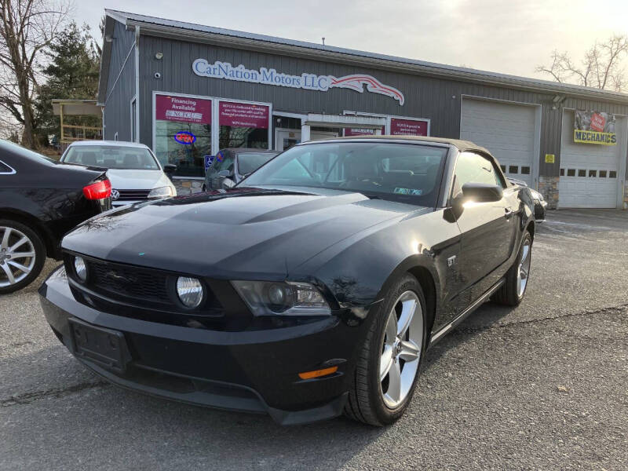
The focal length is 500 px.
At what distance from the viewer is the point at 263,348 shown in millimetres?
1831

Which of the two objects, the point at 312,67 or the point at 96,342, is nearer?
the point at 96,342

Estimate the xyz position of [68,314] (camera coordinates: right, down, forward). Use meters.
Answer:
(-1.11, 0.36, 2.24)

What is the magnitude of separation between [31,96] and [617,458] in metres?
39.1

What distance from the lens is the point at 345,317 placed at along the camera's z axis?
195 cm

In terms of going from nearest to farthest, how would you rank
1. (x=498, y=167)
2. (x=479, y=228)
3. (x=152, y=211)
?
(x=152, y=211), (x=479, y=228), (x=498, y=167)

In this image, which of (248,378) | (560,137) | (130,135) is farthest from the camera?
(560,137)

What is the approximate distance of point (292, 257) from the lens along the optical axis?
1.96 metres

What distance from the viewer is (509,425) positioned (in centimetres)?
240

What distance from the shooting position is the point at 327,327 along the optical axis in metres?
1.90

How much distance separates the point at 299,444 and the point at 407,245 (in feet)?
3.37

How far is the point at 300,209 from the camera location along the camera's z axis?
2549 mm

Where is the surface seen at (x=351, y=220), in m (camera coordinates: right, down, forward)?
(0.18, -0.07, 2.40)

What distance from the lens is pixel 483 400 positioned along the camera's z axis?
2.65m

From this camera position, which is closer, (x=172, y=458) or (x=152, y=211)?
(x=172, y=458)

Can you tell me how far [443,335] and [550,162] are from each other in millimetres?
17452

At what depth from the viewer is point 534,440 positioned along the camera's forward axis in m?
2.27

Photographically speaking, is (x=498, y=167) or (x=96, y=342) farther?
(x=498, y=167)

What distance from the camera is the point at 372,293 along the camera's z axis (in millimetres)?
2047

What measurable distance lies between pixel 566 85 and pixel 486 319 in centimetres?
1705

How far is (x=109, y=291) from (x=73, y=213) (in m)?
2.79

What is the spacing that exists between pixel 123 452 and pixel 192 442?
28 centimetres

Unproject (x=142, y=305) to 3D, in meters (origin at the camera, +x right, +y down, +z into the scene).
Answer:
(-0.71, 0.29, 2.05)
